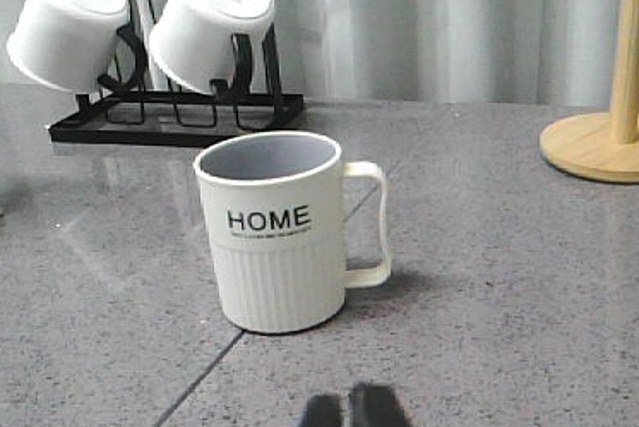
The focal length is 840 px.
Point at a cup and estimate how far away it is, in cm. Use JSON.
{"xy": [271, 184], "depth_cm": 43.7}
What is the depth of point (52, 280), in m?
0.57
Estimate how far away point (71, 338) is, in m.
0.50
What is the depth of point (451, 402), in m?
0.41
